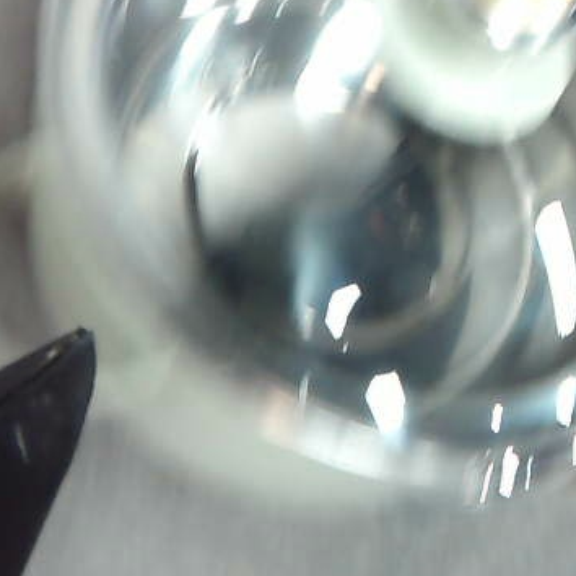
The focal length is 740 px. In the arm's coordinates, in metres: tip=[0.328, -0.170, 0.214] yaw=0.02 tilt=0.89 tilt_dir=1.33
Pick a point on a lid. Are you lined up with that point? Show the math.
Lid: pixel (384, 157)
Where the gripper would land if lowered vertically: (260, 426)
Offset right in the image ~ 0.078 m
Offset up in the image ~ 0.158 m
Image right, in the arm's axes = (cos(yaw), sin(yaw)) = (cos(0.02), sin(0.02)) = (1.000, 0.020)
Image up, in the arm's axes = (-sin(yaw), cos(yaw)) = (-0.020, 1.000)
Move = offset right * image right + offset up * image up = 0.078 * (1.000, 0.020) + 0.158 * (-0.020, 1.000) = (0.075, 0.160) m
Target = tip + move = (0.328, -0.170) + (0.075, 0.160) = (0.403, -0.010) m
Distance to move = sqrt(0.075**2 + 0.160**2) = 0.177 m
Lined up (within 0.02 m)? 0.177 >= 0.02, so no
